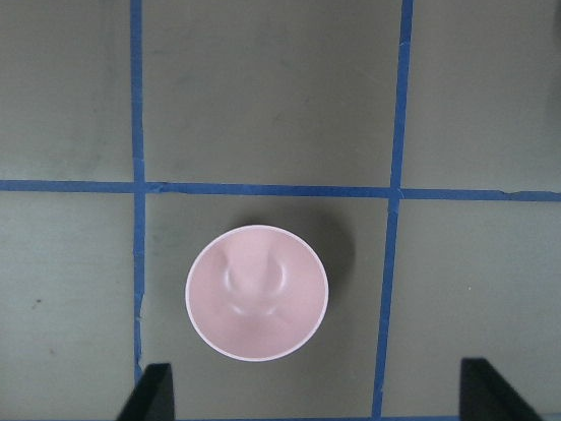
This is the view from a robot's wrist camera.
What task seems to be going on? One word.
Unclear

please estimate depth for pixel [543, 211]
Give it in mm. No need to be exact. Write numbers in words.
Four hundred forty-two millimetres.

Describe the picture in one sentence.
A round pink dish sits on a grey surface marked with a grid of blue lines, with dark gripper tips at the bottom edge.

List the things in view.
pink dish, blue lines, grey surface, dark gripper tips

